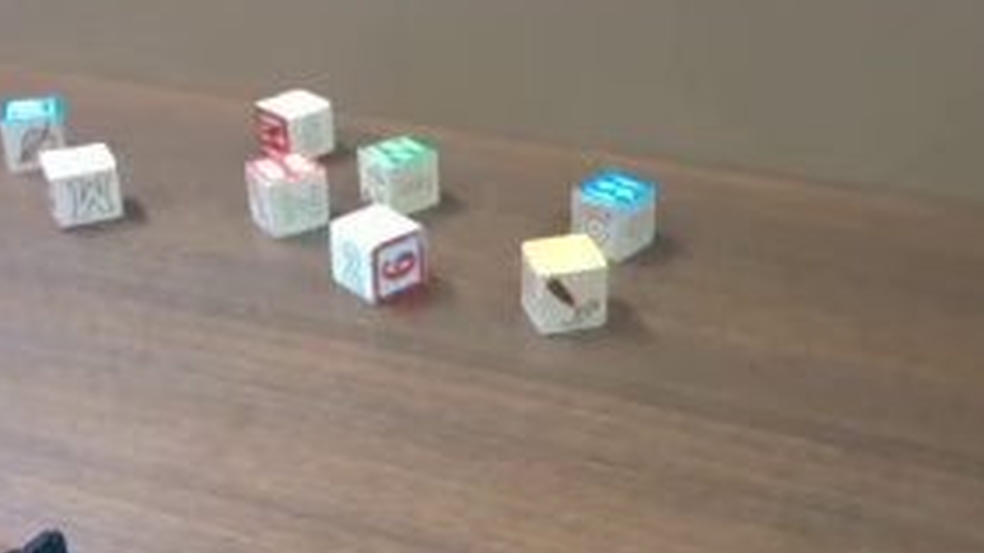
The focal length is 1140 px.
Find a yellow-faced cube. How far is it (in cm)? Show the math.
Position in the image: (562, 264)
Opposite edges: (565, 236), (565, 330)
Apparent span = 330 − 236 = 94 px
Actual span ≈ 4.0 cm
Depth = focal length × actual span / apparent span = 1140 × 4.0 / 94 = 48.5 cm
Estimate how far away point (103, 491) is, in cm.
38.1
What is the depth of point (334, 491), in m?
0.39
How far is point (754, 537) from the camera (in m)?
0.37
